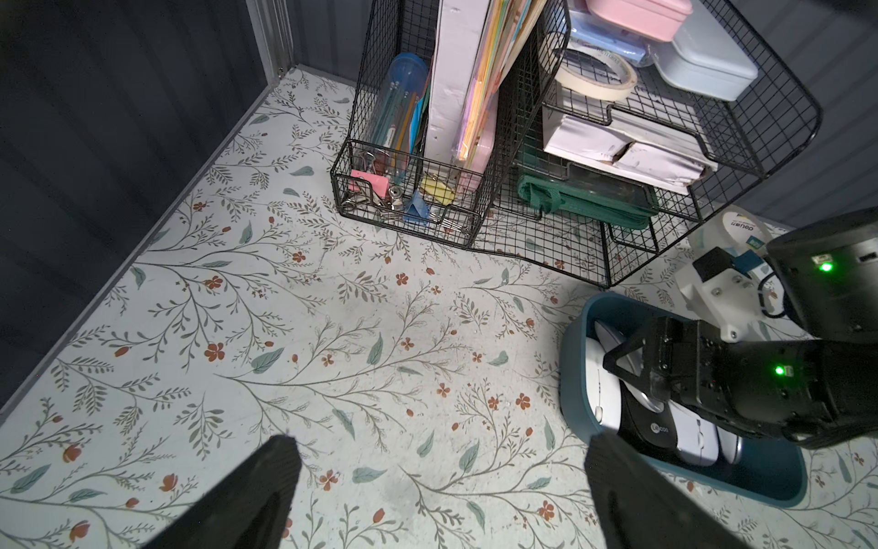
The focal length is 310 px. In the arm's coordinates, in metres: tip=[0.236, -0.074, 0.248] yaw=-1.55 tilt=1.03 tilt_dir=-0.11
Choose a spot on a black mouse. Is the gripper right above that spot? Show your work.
Black mouse: pixel (660, 429)
Where the gripper would land: (387, 467)
Error right in the image ≈ 0.287 m
Error up in the image ≈ 0.032 m
Image right, in the arm's axes = (cos(yaw), sin(yaw)) = (cos(-1.55), sin(-1.55)) = (0.021, -1.000)
Image up, in the arm's axes = (-sin(yaw), cos(yaw)) = (1.000, 0.021)
Move = error right × image right + error up × image up = 0.287 × (0.021, -1.000) + 0.032 × (1.000, 0.021) = (0.038, -0.286) m
Goal = tip + move = (0.236, -0.074) + (0.038, -0.286) = (0.274, -0.360) m
Distance to move = √(0.038² + (-0.286)²) = 0.289 m
Lined up (within 0.02 m)? 0.289 ≥ 0.02, so no
